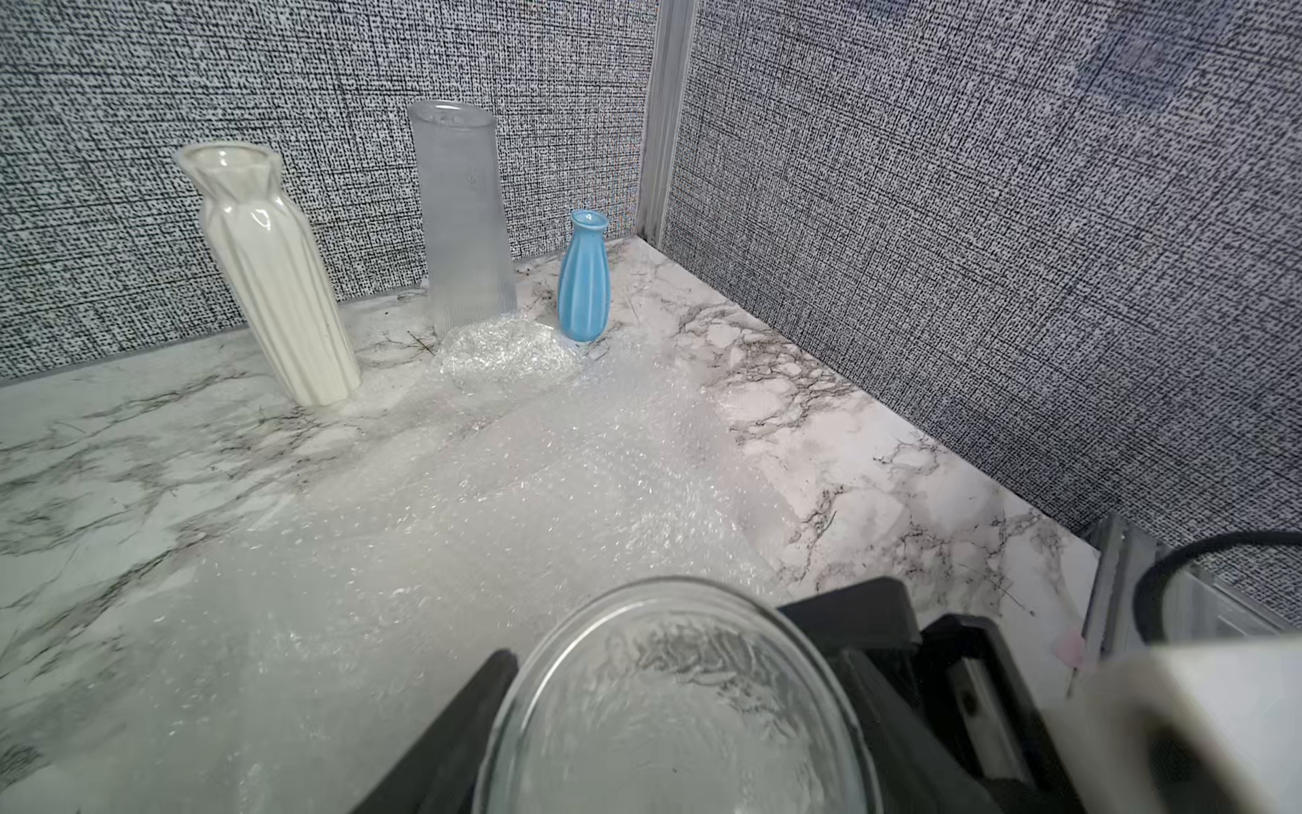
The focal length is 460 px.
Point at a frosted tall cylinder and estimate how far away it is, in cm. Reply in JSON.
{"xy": [454, 131], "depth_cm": 37.2}
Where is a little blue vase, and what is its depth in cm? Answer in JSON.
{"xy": [585, 266], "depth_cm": 47.3}
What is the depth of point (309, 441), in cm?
36.4
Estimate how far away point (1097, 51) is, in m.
0.37
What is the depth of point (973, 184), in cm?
45.8
